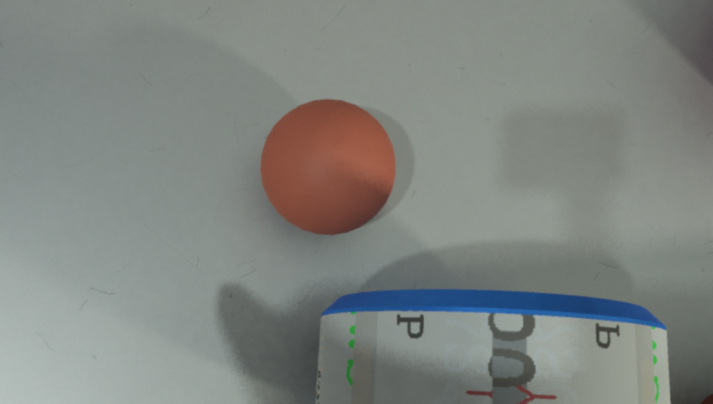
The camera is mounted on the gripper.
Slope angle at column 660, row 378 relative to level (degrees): 38
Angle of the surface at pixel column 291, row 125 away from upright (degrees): 41
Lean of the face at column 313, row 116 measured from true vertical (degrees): 53
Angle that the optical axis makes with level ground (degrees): 73
